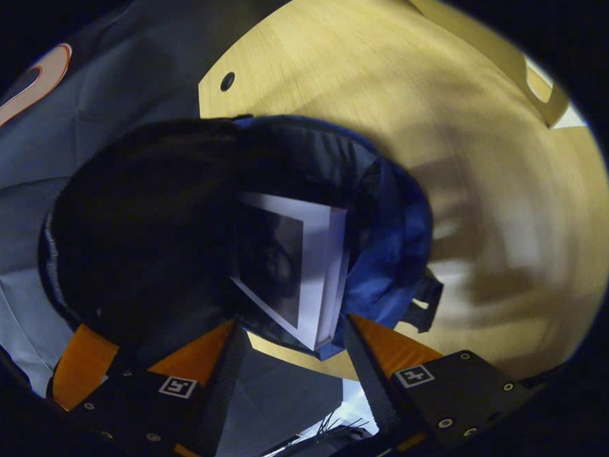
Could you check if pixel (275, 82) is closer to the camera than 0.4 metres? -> Yes.
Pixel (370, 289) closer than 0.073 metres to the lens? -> No.
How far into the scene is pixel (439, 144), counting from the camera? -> 0.172 metres.
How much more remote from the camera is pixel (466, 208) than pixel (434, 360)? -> 0.101 metres.
